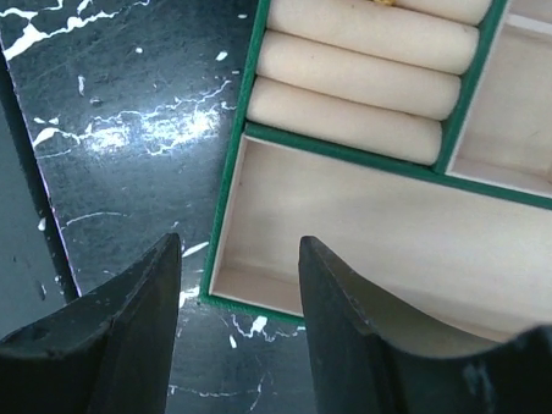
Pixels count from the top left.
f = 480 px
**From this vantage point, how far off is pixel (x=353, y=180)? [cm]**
Around 18.1 centimetres

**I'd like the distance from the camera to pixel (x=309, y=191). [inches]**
Around 7.2 inches

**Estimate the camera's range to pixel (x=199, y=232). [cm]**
Around 19.3 centimetres

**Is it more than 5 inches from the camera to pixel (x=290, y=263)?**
Yep

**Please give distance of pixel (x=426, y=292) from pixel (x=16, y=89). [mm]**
Around 180 millimetres

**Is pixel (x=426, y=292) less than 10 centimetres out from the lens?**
Nope

